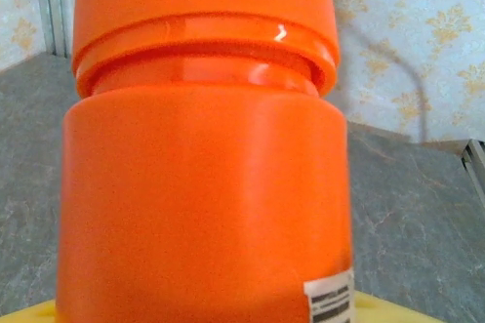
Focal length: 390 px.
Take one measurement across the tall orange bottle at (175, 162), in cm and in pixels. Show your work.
Physical size ≈ 4.4 cm
Endpoints: (63, 162), (346, 162)
Size in the image = 346 − 63 = 283 px
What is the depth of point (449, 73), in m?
0.562
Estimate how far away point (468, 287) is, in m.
0.362
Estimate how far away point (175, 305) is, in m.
0.047
